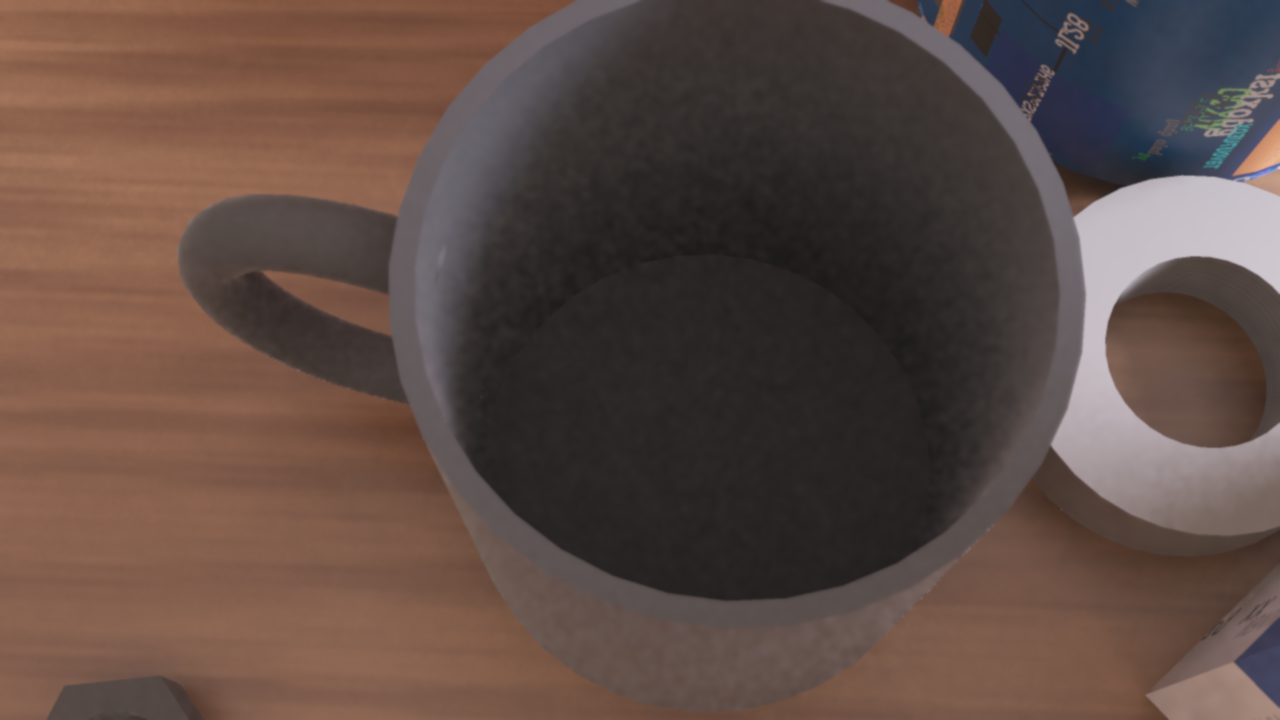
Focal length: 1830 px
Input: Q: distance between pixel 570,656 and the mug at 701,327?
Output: 6.4 centimetres
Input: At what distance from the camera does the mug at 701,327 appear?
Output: 30.8 centimetres
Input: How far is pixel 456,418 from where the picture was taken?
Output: 25.4 centimetres
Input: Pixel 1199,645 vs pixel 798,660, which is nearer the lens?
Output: Pixel 798,660
